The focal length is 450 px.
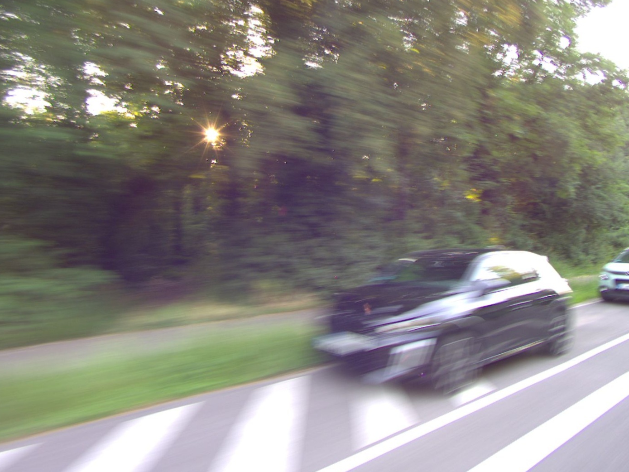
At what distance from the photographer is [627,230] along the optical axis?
32.3 meters

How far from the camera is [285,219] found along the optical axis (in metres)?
12.3

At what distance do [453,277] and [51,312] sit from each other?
21.1 feet

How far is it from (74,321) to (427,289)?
6.00 m

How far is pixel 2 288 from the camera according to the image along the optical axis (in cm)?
738

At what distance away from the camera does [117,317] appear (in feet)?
29.4

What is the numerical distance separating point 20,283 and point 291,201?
6.57 metres

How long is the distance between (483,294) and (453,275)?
4.54 ft

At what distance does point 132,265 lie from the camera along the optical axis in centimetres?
1833

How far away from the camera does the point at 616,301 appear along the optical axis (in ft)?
38.5

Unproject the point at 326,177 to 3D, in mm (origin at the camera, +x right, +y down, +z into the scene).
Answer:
(315, -1474, 11829)

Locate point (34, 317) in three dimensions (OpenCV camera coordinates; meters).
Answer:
(-4.55, 1.27, 7.17)

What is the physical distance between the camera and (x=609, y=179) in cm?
2745

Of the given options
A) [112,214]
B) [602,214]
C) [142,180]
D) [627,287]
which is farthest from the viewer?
[602,214]

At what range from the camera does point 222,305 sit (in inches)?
415

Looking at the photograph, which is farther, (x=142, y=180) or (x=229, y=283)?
(x=142, y=180)

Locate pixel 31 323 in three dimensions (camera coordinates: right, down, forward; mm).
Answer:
(-4519, 1345, 7053)

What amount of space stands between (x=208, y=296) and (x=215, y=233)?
8.62 ft

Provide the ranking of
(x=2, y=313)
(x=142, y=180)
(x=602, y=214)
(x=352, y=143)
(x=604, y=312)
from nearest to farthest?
1. (x=2, y=313)
2. (x=352, y=143)
3. (x=604, y=312)
4. (x=142, y=180)
5. (x=602, y=214)

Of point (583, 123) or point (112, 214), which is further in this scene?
point (583, 123)

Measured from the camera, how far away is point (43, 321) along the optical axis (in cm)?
738

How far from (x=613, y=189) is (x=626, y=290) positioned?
18318 millimetres

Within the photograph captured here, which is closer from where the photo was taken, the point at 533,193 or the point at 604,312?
the point at 604,312
